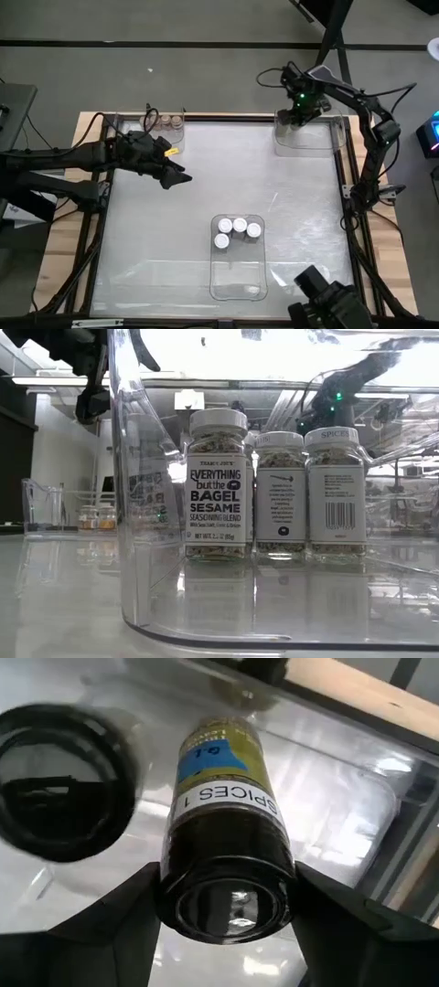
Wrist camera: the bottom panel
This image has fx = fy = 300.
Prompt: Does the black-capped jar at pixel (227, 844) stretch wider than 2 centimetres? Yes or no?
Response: Yes.

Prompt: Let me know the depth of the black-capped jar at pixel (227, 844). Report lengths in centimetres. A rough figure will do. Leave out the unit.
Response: 8

